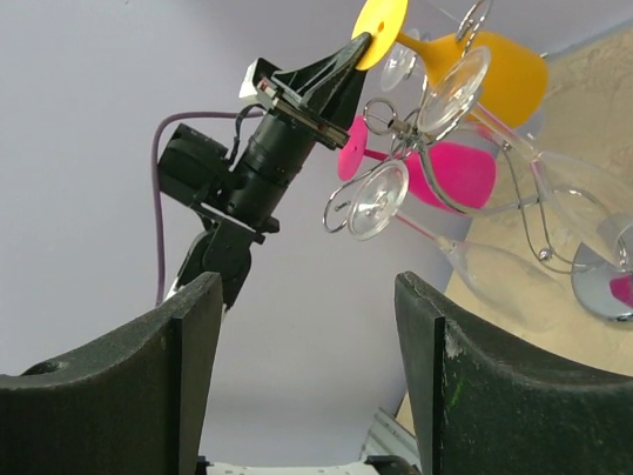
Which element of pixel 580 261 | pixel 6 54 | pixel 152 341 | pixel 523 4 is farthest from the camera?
pixel 523 4

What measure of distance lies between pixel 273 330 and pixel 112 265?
0.936ft

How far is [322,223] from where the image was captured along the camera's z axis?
2.680 feet

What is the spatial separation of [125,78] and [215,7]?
0.631 ft

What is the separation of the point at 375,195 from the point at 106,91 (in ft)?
1.858

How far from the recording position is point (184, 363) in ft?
0.343

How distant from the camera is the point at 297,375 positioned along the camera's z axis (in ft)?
2.666

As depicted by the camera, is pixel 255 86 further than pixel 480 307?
No

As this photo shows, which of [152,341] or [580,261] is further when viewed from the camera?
[580,261]

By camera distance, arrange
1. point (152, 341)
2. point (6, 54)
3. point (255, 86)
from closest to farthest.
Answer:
point (152, 341)
point (255, 86)
point (6, 54)

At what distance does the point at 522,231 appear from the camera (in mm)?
717

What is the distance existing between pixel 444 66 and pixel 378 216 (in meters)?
0.144

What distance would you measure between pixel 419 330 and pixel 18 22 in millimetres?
830

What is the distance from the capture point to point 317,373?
0.822 meters

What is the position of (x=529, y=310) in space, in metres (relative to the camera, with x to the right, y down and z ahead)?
(0.286, 0.099, 0.621)

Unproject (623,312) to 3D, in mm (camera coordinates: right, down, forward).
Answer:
(330, 80, 495)

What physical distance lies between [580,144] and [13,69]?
864mm

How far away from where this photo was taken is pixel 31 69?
697mm

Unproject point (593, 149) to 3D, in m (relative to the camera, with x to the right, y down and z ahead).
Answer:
(0.393, -0.124, 0.651)

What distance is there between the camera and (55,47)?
70.5cm

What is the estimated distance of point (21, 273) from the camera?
2.295 ft

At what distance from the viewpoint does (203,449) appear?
774 mm

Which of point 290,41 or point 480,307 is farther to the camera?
point 290,41
